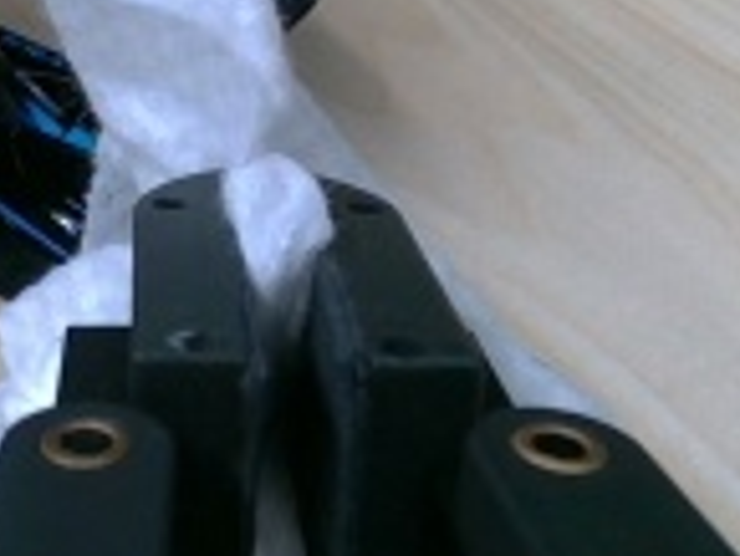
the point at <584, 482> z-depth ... 0.069 m
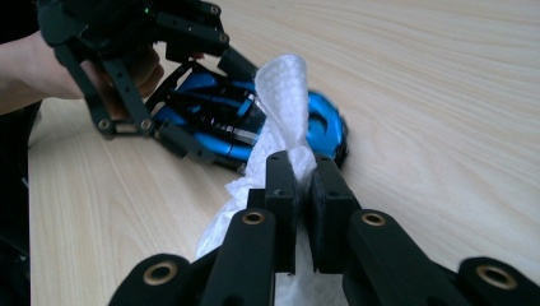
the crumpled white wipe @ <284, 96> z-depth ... 0.118 m
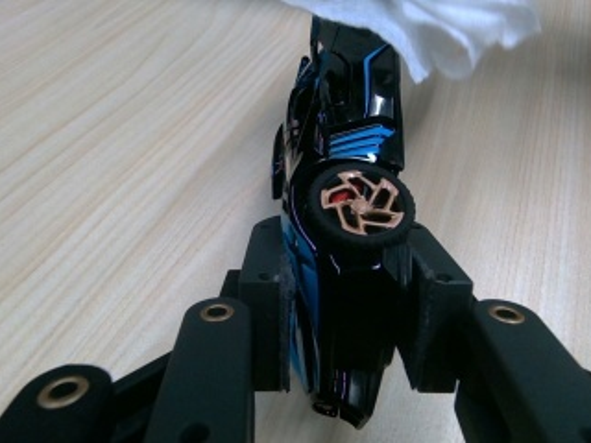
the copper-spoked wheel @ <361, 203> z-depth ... 0.067 m
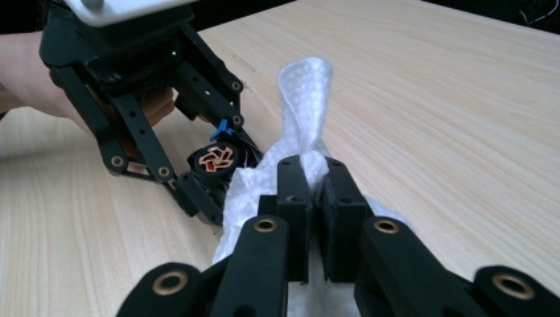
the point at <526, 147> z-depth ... 0.217 m
